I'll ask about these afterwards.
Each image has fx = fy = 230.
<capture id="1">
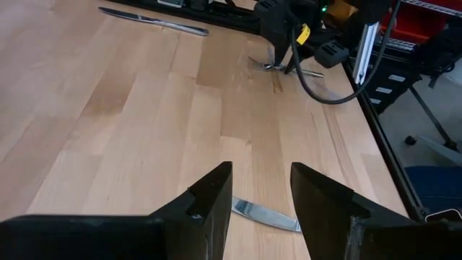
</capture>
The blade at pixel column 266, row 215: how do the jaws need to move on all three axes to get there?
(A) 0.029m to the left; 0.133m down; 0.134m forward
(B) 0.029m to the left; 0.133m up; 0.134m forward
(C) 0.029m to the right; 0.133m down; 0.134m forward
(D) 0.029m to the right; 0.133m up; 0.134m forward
C
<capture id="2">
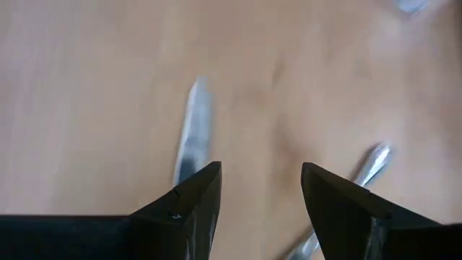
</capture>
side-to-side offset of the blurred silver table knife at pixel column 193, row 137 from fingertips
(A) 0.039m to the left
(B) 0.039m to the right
A
